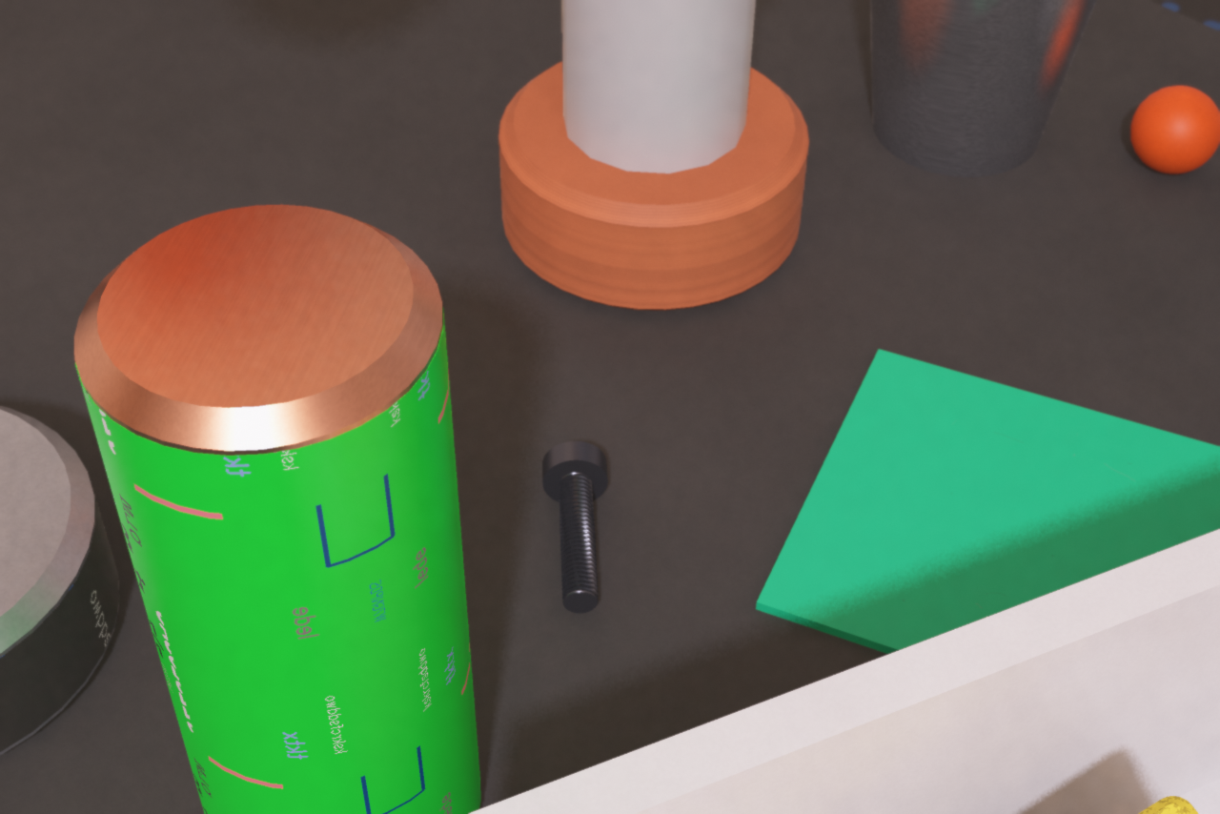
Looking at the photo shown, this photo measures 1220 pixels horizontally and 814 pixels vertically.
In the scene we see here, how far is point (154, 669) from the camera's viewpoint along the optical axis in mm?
360

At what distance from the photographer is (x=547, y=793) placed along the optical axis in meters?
0.25

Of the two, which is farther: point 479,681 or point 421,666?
point 479,681

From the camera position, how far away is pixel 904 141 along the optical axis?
0.49m

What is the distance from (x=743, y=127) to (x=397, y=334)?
0.23m

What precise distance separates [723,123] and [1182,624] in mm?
194

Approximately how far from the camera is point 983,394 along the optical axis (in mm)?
421

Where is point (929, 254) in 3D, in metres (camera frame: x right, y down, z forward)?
(0.088, -0.042, 0.464)

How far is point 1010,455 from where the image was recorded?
0.41 metres

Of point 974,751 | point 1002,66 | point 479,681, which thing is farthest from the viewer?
point 1002,66

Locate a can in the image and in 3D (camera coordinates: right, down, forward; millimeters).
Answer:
(292,508), at (-44, 14, 235)

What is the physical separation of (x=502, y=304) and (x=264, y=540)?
21.5 centimetres

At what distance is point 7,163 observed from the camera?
491mm

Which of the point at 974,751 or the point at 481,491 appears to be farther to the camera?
the point at 481,491

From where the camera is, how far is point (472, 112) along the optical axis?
512mm

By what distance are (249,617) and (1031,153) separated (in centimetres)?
32.2

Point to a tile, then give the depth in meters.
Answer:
[976, 505], 0.393 meters

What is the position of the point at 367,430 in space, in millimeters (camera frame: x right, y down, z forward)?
(-34, 3, 232)

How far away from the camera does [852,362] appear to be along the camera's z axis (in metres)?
0.43
